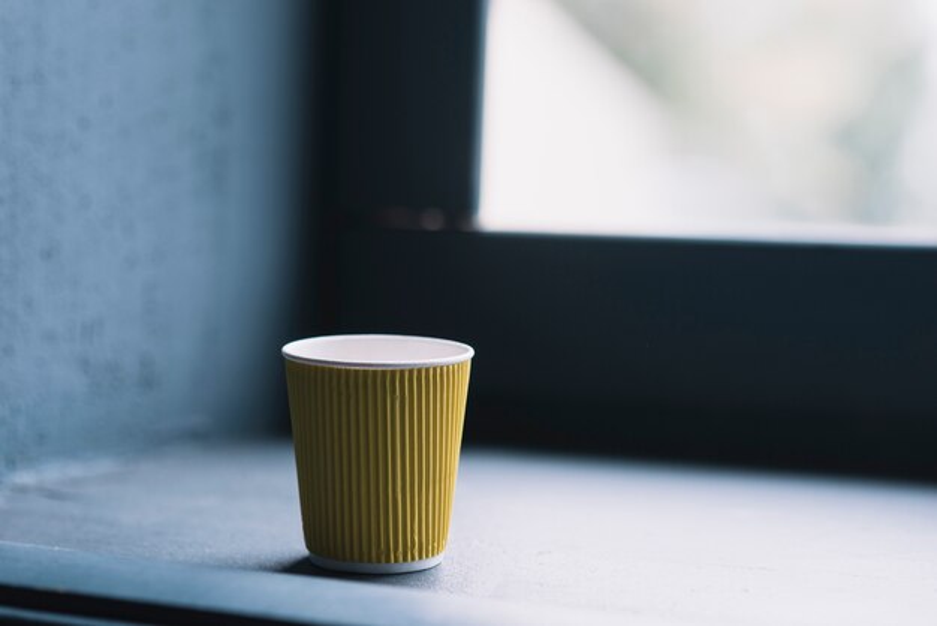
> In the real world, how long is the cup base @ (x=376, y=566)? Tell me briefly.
Around 5.2 cm, longest side.
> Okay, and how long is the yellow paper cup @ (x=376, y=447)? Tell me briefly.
9.7 cm, roughly.
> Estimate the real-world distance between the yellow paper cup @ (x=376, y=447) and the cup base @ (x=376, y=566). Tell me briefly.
Estimated: 5.3 cm.
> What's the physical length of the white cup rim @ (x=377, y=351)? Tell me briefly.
Maybe 8.2 cm.
